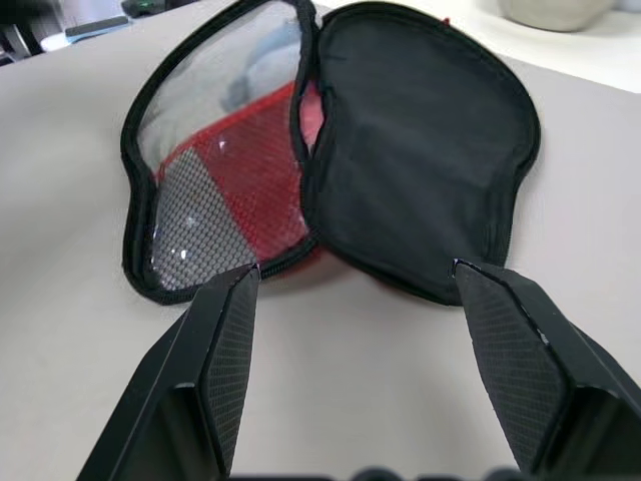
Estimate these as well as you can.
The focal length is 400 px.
Input: I wonder if pixel (542, 165) is further away from the camera than pixel (510, 438).
1) Yes
2) No
Output: 1
Input: please estimate depth for pixel (296, 96)
1) 0.480 m
2) 0.234 m
3) 0.984 m
4) 2.017 m
Output: 2
Input: Taking 0.5 m as the threshold, is pixel (235, 193) beyond it from the camera?
1) No
2) Yes
Output: 1
Input: Judge whether pixel (446, 193) lies more than 0.55 m away from the camera.
1) Yes
2) No
Output: 2
